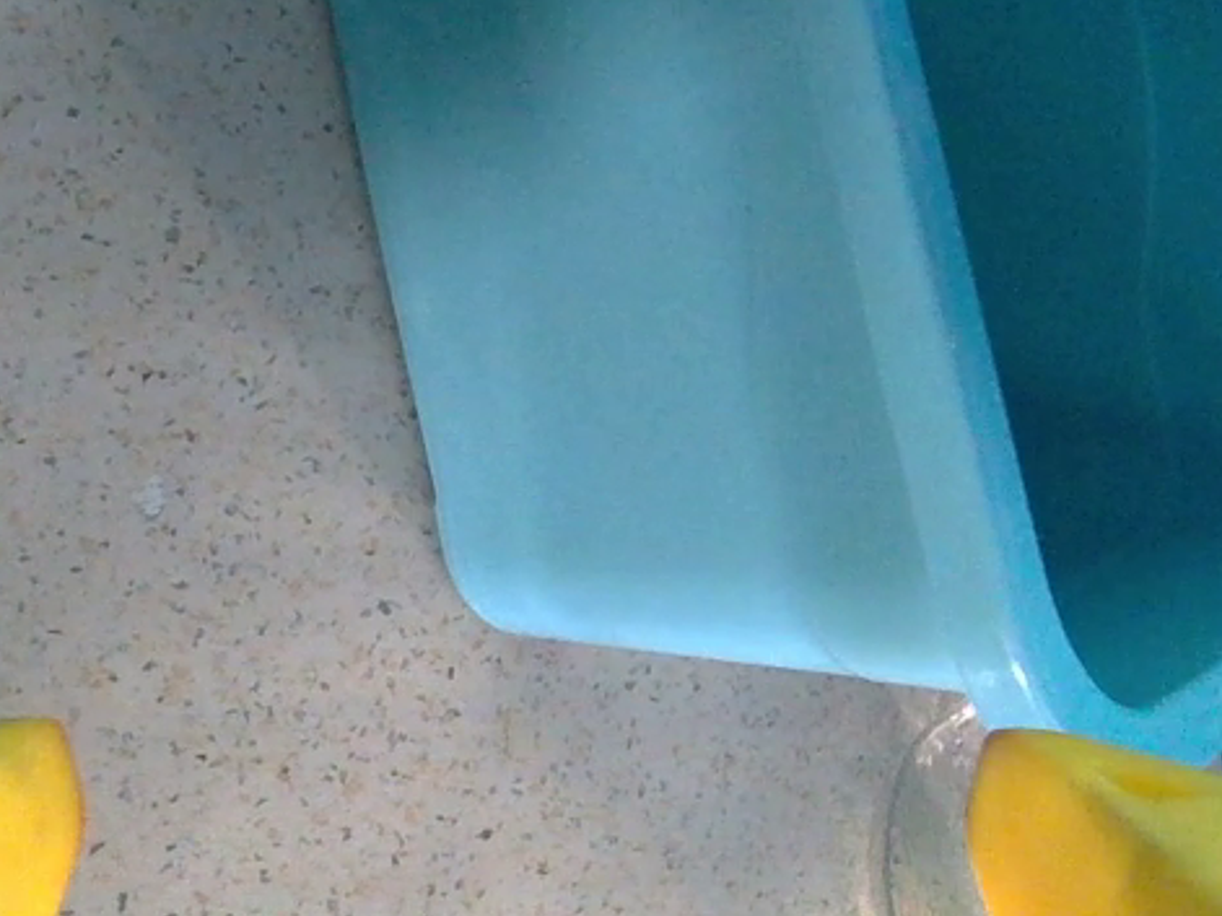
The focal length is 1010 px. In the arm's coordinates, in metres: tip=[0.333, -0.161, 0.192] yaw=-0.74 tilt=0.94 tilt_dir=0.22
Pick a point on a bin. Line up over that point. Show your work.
Bin: at (662, 232)
Spot straight below the gripper: (40, 708)
Error right in the picture ~ 0.077 m
Error up in the picture ~ 0.096 m
Picture right, in the arm's axes = (cos(yaw), sin(yaw)) = (cos(-0.74), sin(-0.74)) = (0.738, -0.674)
Picture up, in the arm's axes = (-sin(yaw), cos(yaw)) = (0.674, 0.738)
Move = error right * picture right + error up * picture up = 0.077 * (0.738, -0.674) + 0.096 * (0.674, 0.738) = (0.122, 0.019) m
Goal = tip + move = (0.333, -0.161) + (0.122, 0.019) = (0.455, -0.142) m
Length of the move = sqrt(0.122**2 + 0.019**2) = 0.123 m
Lined up already (within 0.02 m)? 0.123 >= 0.02, so no
